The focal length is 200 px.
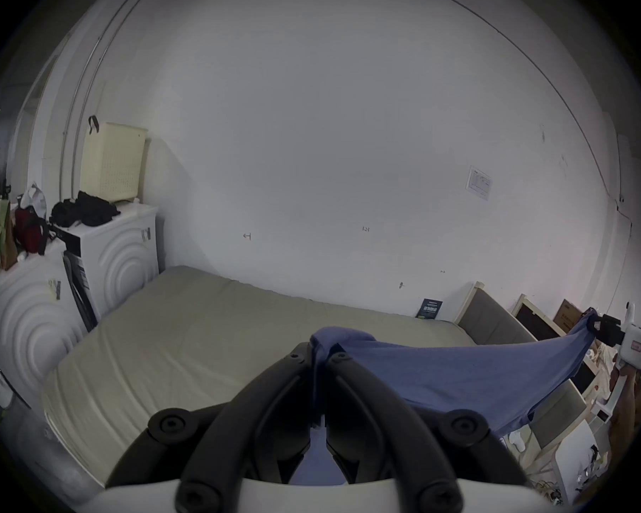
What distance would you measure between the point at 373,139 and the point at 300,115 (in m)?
0.409

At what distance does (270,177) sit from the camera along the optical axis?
1.008 m

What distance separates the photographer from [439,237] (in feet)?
3.636

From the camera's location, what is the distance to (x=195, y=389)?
462 millimetres

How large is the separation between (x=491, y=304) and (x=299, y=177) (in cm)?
142.2

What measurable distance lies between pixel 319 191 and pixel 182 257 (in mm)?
1009

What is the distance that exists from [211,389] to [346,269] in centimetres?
92.4

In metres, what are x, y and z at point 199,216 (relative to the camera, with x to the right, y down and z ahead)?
(-0.738, -0.242, 1.077)

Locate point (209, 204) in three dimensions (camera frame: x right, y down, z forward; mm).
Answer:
(-660, -306, 1054)

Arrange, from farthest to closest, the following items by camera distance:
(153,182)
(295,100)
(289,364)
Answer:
1. (153,182)
2. (295,100)
3. (289,364)

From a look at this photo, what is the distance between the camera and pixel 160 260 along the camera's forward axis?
1180 millimetres

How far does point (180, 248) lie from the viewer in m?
1.147

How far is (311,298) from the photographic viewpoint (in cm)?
125.0

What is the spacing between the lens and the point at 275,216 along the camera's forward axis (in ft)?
3.547

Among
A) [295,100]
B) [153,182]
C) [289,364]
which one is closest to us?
[289,364]

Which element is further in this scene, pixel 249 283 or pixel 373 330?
pixel 249 283

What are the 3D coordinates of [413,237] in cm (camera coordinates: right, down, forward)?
(55.5, -11.1, 111.3)

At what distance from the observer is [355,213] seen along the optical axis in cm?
107.2

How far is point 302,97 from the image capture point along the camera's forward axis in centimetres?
85.2

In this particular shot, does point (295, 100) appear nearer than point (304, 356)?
No

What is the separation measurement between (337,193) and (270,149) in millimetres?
439

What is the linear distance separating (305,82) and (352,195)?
0.697 m
